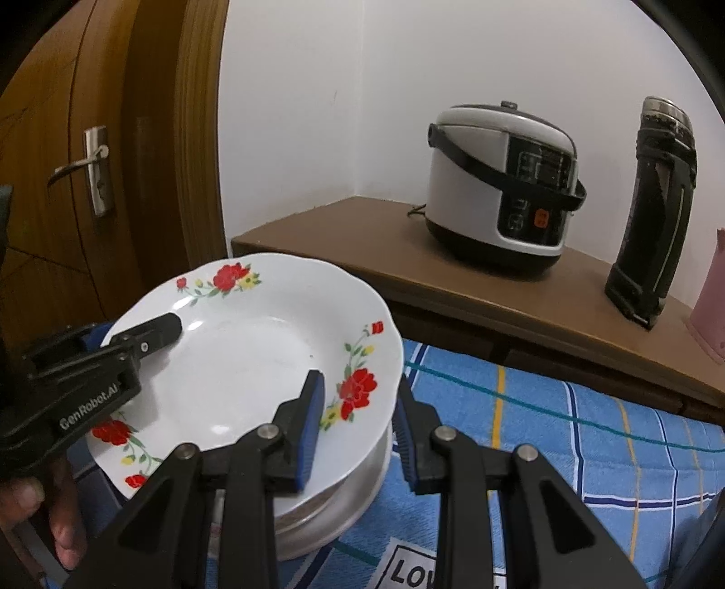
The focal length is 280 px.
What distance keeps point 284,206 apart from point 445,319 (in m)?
0.335

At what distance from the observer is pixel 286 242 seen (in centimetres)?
35.6

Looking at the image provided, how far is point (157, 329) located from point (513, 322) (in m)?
0.294

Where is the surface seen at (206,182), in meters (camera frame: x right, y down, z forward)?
(-0.182, -0.158, 0.283)

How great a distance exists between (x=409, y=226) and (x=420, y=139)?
269mm

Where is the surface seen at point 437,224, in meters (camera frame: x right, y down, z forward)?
(0.107, -0.110, 0.334)

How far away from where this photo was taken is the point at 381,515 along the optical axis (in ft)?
0.418

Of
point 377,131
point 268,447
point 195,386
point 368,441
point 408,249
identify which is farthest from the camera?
point 377,131

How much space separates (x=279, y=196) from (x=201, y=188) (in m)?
0.166

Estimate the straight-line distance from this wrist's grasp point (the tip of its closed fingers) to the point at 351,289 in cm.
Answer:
6.0

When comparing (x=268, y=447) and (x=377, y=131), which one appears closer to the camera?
(x=268, y=447)

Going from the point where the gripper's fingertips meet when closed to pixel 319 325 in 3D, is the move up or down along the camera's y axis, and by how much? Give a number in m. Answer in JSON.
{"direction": "up", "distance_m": 0.027}

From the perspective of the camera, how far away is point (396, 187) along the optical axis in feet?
2.033

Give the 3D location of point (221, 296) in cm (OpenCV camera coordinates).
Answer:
(-9.3, -0.9, 18.0)

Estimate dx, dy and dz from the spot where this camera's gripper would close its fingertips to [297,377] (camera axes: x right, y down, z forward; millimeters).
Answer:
(-34, 3, 25)

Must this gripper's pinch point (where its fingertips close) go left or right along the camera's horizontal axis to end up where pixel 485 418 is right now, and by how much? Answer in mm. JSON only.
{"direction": "right", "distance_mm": 100}

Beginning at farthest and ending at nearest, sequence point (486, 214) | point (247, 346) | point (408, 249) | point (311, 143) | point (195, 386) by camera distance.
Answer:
1. point (311, 143)
2. point (408, 249)
3. point (486, 214)
4. point (247, 346)
5. point (195, 386)

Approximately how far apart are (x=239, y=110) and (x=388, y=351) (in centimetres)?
36.8

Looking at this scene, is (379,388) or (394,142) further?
(394,142)

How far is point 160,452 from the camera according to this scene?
109 millimetres

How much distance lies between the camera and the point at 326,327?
16.6cm

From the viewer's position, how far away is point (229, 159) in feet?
1.002

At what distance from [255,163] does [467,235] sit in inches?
12.24

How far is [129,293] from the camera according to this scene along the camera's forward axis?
39.2 cm

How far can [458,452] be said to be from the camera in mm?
68

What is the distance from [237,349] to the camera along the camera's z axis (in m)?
0.167

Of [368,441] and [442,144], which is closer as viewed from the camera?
[368,441]
